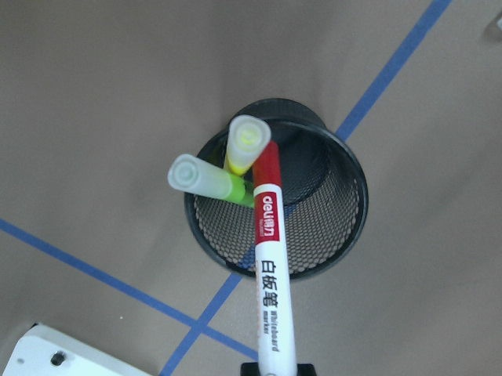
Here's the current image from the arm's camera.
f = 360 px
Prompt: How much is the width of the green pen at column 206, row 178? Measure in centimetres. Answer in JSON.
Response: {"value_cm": 1.4}

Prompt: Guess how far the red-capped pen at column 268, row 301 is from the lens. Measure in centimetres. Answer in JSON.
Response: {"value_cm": 14.9}

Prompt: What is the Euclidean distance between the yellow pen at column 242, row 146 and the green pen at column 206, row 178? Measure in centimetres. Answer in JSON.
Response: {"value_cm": 2.1}

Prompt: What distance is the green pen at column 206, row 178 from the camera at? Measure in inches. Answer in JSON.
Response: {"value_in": 6.2}

